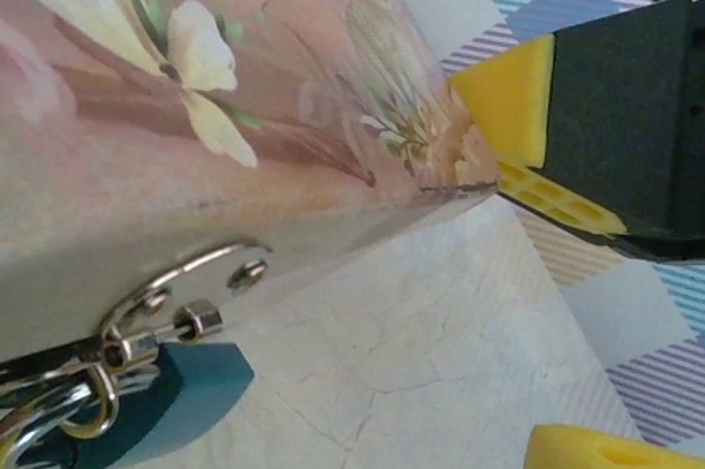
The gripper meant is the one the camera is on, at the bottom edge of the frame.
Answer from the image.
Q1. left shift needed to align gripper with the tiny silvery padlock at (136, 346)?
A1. Yes

